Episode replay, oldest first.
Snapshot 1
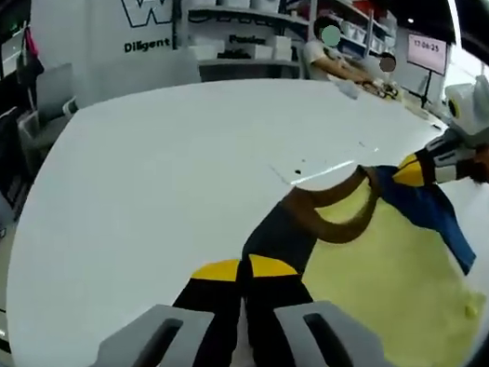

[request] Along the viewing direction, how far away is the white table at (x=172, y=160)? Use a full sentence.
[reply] The white table at (x=172, y=160) appears at a camera distance of 30.2 centimetres.
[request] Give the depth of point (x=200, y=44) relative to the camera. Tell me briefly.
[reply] Looking through the camera, point (x=200, y=44) is about 158.7 centimetres away.
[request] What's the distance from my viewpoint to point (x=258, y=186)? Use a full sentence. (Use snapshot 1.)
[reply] Relative to the camera, point (x=258, y=186) sits at a depth of 27.3 centimetres.
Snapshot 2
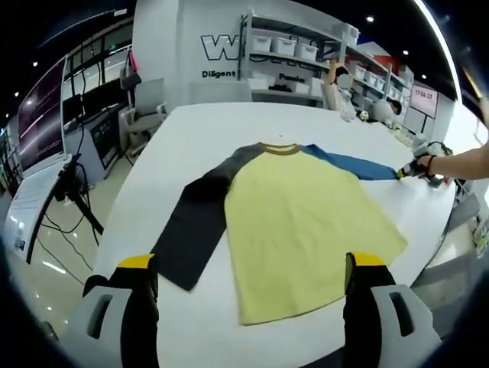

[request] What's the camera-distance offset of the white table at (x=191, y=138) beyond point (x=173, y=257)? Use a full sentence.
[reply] Along the optical axis, the white table at (x=191, y=138) is offset behind point (x=173, y=257) by 31.4 centimetres.
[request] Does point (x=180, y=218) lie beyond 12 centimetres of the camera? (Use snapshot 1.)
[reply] yes
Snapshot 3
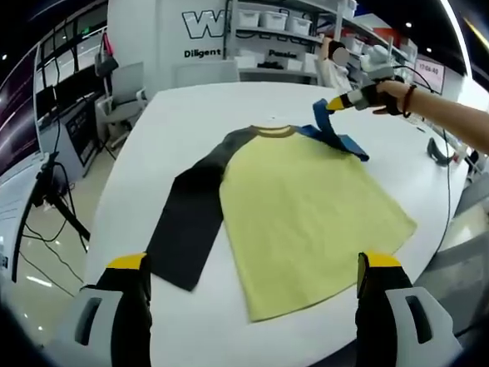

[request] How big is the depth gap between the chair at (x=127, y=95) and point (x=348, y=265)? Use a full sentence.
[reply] The extra depth of the chair at (x=127, y=95) over point (x=348, y=265) is 136.9 centimetres.
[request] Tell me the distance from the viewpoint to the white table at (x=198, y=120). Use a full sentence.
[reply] Relative to the camera, the white table at (x=198, y=120) sits at a depth of 52.8 centimetres.
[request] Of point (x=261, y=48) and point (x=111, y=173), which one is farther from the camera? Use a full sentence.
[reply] Of point (x=111, y=173) and point (x=261, y=48), the one farther from the camera is point (x=261, y=48).
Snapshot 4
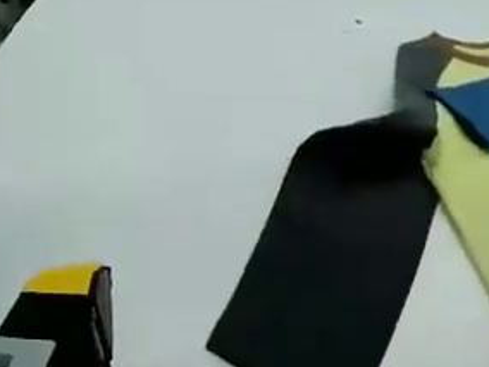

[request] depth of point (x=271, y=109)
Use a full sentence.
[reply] In this image, the depth of point (x=271, y=109) is roughly 31.0 centimetres.
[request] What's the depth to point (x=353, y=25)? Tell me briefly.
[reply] Along the camera's viewing axis, point (x=353, y=25) is 41.3 centimetres out.
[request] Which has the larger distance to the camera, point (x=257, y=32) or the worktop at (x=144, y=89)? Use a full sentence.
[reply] Measured from the camera, the farther of point (x=257, y=32) and the worktop at (x=144, y=89) is point (x=257, y=32).
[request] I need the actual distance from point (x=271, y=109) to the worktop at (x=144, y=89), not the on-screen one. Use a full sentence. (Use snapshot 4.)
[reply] distance from point (x=271, y=109) to the worktop at (x=144, y=89) is roughly 12.3 centimetres
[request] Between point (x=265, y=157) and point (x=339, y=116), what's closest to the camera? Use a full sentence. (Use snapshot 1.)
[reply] Between point (x=265, y=157) and point (x=339, y=116), the one that comes first in depth is point (x=265, y=157).
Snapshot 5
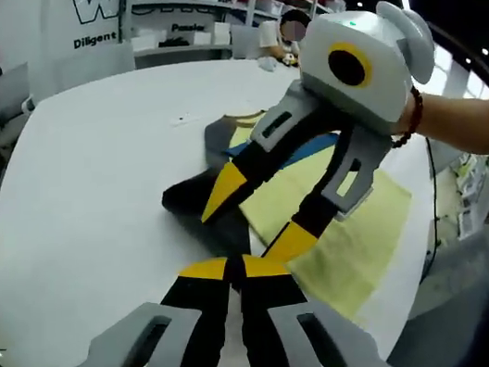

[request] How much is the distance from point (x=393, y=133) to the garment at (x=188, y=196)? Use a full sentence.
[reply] The 3D distance between point (x=393, y=133) and the garment at (x=188, y=196) comes to 23.0 centimetres.
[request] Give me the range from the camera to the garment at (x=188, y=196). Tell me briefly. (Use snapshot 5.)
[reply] The depth at the garment at (x=188, y=196) is 24.5 centimetres.
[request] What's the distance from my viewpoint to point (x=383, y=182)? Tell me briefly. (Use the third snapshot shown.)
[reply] In camera coordinates, point (x=383, y=182) has a depth of 33.7 centimetres.
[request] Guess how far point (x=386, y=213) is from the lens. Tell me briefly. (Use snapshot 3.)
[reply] The photo places point (x=386, y=213) at a depth of 27.0 centimetres.
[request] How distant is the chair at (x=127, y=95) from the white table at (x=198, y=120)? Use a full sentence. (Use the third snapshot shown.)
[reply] The distance from the white table at (x=198, y=120) to the chair at (x=127, y=95) is 184.0 centimetres.
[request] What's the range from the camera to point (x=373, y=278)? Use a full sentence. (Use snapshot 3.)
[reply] Seen from the camera, point (x=373, y=278) lies at a depth of 6.2 centimetres.
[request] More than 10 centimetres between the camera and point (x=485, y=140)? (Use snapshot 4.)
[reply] yes
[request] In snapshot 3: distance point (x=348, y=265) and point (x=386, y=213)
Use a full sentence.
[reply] The real-world distance between point (x=348, y=265) and point (x=386, y=213) is approximately 16.4 centimetres.
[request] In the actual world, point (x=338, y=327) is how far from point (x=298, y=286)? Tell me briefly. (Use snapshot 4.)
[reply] The straight-line distance between point (x=338, y=327) and point (x=298, y=286) is 3.4 centimetres.
